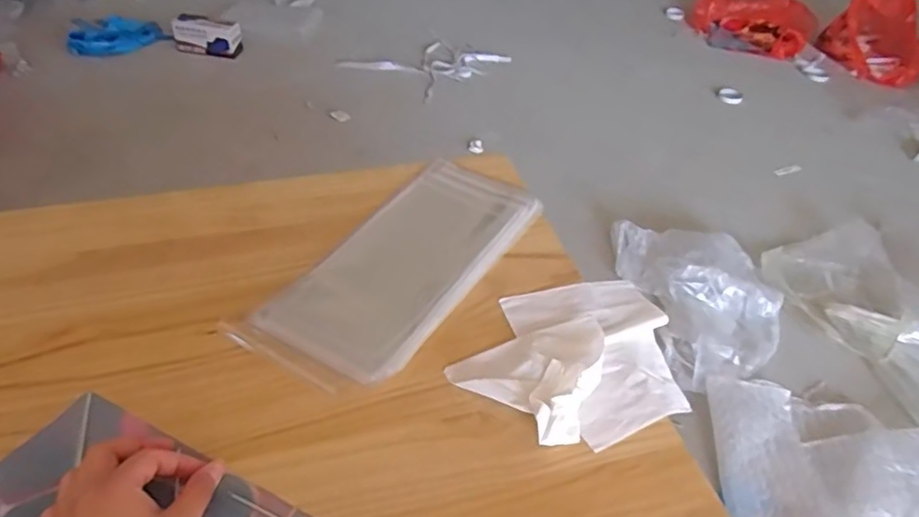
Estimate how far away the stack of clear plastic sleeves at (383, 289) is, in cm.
68.2
